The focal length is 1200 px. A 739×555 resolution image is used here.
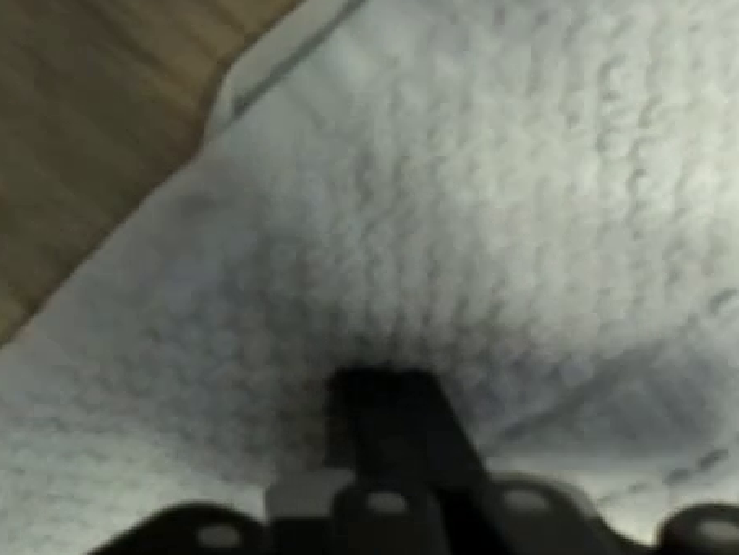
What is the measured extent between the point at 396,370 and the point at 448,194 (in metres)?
0.027

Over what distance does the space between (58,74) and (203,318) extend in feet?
0.126

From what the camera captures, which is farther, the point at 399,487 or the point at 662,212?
the point at 662,212

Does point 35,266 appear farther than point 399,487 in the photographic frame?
Yes

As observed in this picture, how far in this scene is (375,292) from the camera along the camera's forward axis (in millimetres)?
162

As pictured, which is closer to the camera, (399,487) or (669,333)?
(399,487)

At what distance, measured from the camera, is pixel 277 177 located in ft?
0.512

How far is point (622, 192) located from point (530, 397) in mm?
31

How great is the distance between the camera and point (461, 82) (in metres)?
0.151

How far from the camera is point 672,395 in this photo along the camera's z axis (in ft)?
0.546

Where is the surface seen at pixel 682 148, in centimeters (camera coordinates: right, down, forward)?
(3.7, -1.6, 15.5)

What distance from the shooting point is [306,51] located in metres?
0.152

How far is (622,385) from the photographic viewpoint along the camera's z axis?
16.6cm

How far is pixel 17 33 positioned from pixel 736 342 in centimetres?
10.1

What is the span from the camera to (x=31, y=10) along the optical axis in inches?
5.95

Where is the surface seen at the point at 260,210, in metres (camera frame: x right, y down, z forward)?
(-0.015, -0.009, 0.158)

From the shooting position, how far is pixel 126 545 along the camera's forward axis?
116 mm

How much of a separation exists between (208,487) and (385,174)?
0.055 meters

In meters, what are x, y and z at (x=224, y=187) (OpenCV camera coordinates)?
(-0.019, -0.012, 0.157)

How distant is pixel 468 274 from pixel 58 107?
0.058 m

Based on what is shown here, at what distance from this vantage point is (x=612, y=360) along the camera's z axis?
165mm
